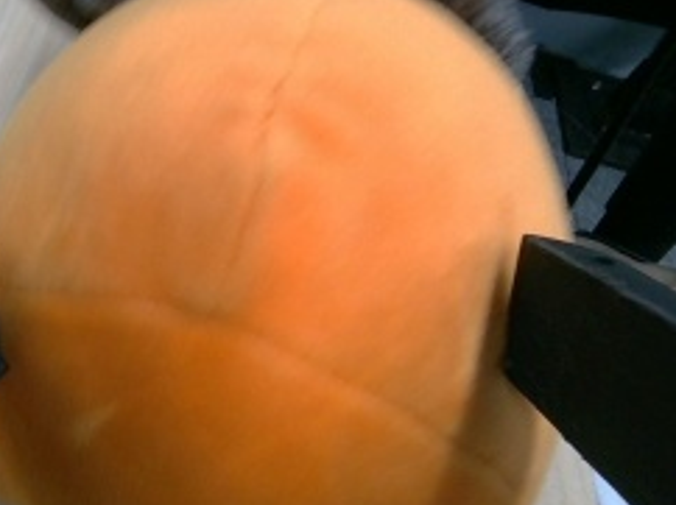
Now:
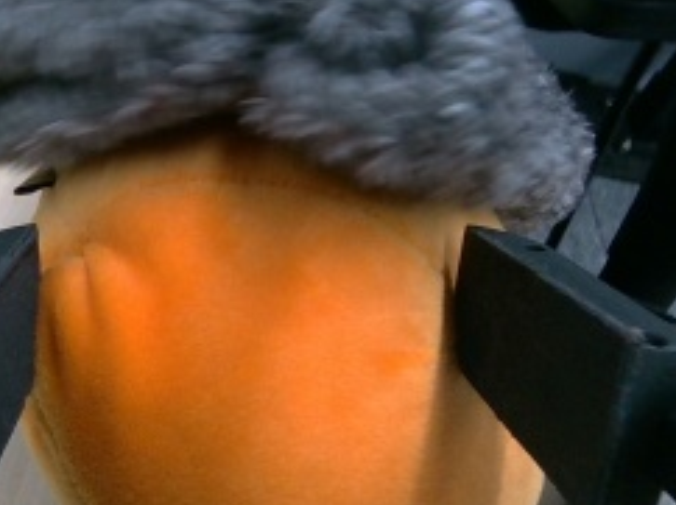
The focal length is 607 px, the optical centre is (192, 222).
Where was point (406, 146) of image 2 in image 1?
moved
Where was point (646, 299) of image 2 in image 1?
[636, 252]
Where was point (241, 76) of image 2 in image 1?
moved
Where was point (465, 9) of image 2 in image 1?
moved
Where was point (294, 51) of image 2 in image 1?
moved
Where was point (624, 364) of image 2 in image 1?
on the gripper
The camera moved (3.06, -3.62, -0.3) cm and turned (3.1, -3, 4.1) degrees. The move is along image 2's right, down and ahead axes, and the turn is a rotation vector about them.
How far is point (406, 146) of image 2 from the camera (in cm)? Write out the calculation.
Match in image 1: it moved, so can't triangulate
Estimated depth ≈ 9.2 cm
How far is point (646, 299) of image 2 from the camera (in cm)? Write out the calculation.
Match in image 1: (636, 252)
Lens distortion: small
Corrected for the turn = (636, 252) rotated by (-3.1, 3, -4.1) degrees = (690, 252)
Shift in y = 252 − 299 = -47 px
Pixels from centre = 252 − 222 = 30 px
Depth = (focal length × move down − pixels from centre × move ahead) / shift = (607 × (-3.62) − 30 × (-0.3)) / (-47) = (-2197.34 − (-9)) / (-47) = -2188.34 / (-47) = 46.6 cm
